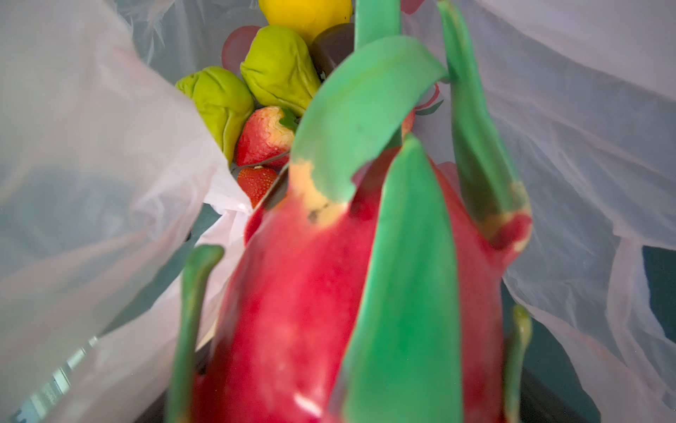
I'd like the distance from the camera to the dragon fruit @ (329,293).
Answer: 61 millimeters.
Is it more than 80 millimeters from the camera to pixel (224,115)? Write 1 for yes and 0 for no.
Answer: 1
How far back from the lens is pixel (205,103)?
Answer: 204 millimeters.
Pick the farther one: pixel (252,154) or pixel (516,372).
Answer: Pixel (252,154).
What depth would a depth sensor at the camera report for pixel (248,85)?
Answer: 219 millimeters.
